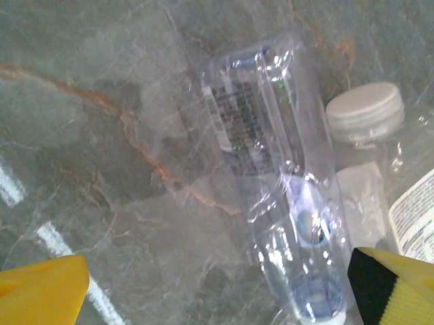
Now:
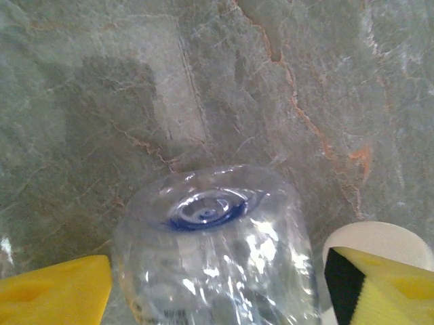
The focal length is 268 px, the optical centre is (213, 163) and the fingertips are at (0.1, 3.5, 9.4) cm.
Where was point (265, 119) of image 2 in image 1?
[272, 20]
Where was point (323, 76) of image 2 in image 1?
out of view
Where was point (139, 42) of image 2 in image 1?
out of view
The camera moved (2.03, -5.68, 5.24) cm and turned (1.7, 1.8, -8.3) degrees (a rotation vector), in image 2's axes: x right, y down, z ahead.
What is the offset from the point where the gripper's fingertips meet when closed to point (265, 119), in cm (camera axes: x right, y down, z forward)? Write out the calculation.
In image 1: (272, 20)
Lens distortion: small
Without the rotation = (272, 20) rotated by (-1.7, -1.8, 8.3) degrees = (281, 40)
Disparity in y = 40 - 119 = -79 px
Pixels from centre = 40 - 163 = -123 px
Depth = (focal length * move down - pixels from centre * move ahead) / disparity = (268 * (-5.68) - (-123) * 5.24) / (-79) = (-1522.24 - (-644.52)) / (-79) = -877.72 / (-79) = 11.1 cm
Right of the camera = (x - centre x) * depth / focal length = (265 - 213) * 11.1 / 268 = 2.2 cm
Down from the camera = (y - centre y) * depth / focal length = (119 - 163) * 11.1 / 268 = -1.8 cm
From the fingertips = (right, down, depth) - fingertips = (2.2, -1.8, 11.1) - (0.1, 3.5, 9.4) = (2.1, -5.3, 1.7) cm
Between the fingers? no
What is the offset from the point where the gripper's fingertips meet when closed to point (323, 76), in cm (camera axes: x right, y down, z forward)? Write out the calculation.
In image 1: out of view, so can't triangulate
Depth by eye ≈ 11.3 cm
Right of the camera = (x - centre x) * depth / focal length = (323 - 213) * 11.3 / 268 = 4.6 cm
Down from the camera = (y - centre y) * depth / focal length = (76 - 163) * 11.3 / 268 = -3.7 cm
From the fingertips = (right, down, depth) - fingertips = (4.6, -3.7, 11.3) - (0.1, 3.5, 9.4) = (4.5, -7.2, 1.9) cm
Between the fingers? no
